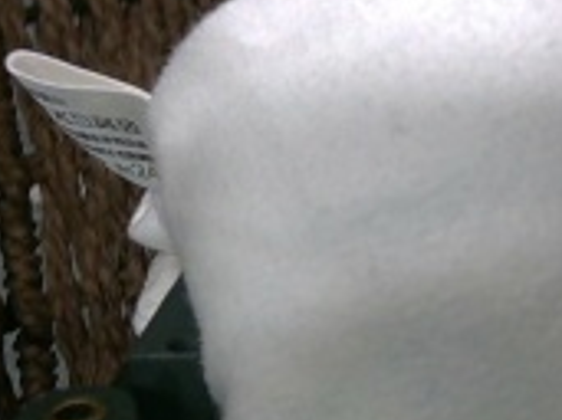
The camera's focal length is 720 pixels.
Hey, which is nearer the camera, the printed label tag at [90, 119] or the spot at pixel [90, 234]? The printed label tag at [90, 119]
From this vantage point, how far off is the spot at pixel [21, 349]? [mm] 135 mm
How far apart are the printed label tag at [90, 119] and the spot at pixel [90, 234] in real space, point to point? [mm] 36 mm
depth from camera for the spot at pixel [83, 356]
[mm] 135 mm
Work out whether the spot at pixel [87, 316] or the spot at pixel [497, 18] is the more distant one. The spot at pixel [87, 316]
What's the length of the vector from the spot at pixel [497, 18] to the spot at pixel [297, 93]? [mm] 18 mm
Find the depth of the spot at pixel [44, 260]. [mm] 137 mm
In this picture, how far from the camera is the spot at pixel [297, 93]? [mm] 61 mm
